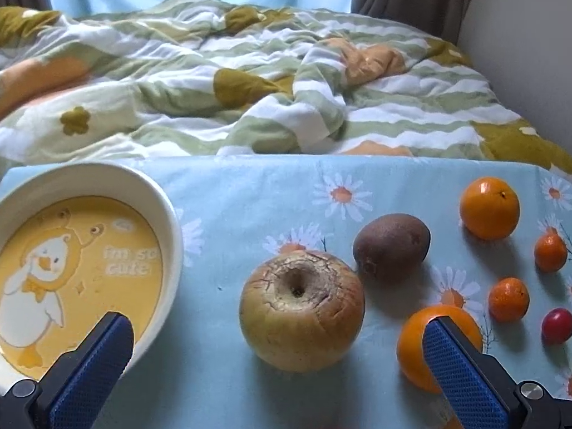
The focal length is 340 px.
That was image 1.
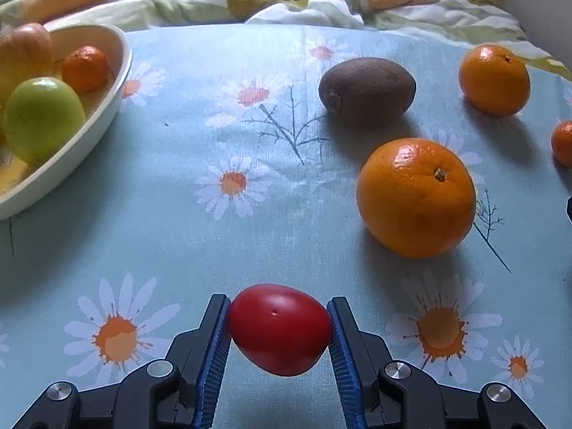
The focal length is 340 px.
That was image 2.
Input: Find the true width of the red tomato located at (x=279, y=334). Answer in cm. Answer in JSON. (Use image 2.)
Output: {"answer_cm": 3.4}
